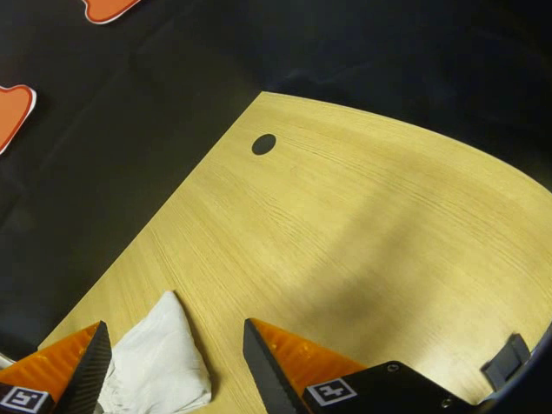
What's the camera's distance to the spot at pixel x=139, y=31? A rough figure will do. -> Around 34 cm.
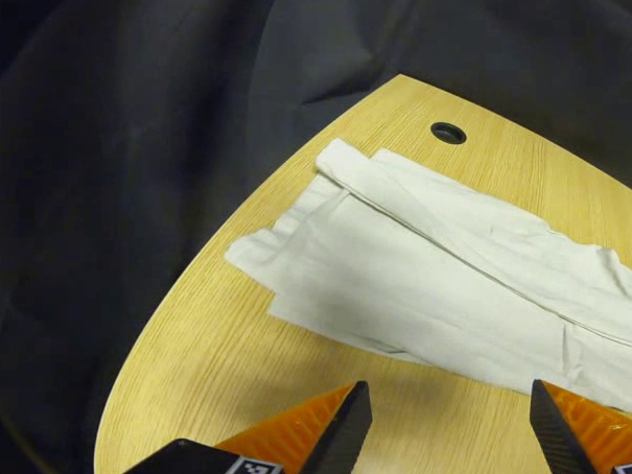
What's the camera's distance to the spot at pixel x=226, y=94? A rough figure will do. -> Around 51 cm.
